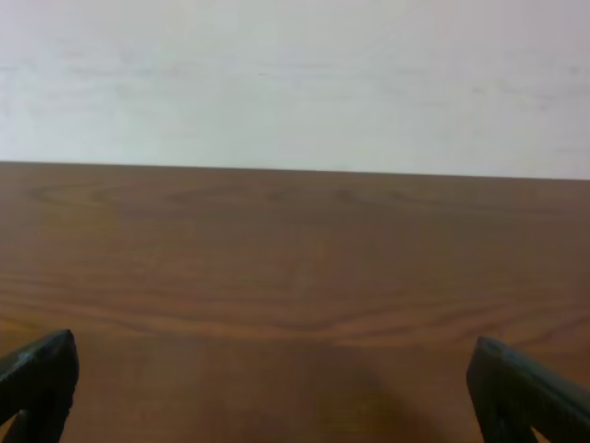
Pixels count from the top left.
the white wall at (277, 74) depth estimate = 543 millimeters
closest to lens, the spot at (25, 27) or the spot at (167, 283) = The spot at (167, 283)
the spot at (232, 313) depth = 343 millimeters
